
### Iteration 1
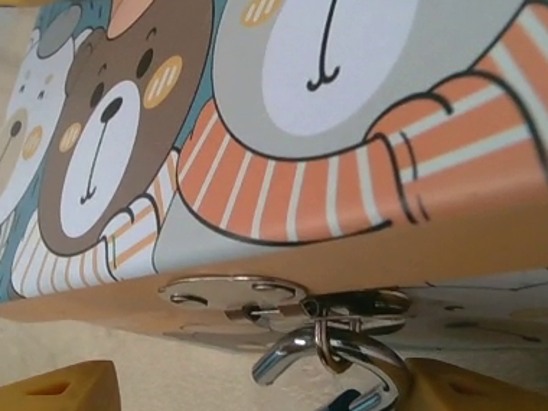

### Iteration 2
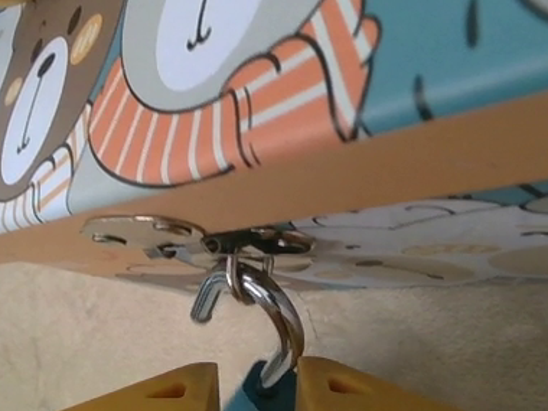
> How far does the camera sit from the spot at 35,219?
3.1 inches
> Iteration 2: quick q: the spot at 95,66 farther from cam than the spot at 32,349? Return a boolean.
false
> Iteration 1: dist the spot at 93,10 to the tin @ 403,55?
3.3 inches
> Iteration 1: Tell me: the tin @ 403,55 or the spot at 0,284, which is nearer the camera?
the tin @ 403,55
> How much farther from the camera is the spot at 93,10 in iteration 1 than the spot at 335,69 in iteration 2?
2.5 inches
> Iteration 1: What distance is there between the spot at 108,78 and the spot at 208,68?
1.2 inches
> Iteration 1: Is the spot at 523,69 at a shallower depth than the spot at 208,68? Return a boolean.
true
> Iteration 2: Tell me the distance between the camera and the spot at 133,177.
2.5 inches
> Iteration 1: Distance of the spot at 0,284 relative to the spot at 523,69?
3.6 inches
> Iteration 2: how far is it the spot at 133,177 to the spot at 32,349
8.0 inches
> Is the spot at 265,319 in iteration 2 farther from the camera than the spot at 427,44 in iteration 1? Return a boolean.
true
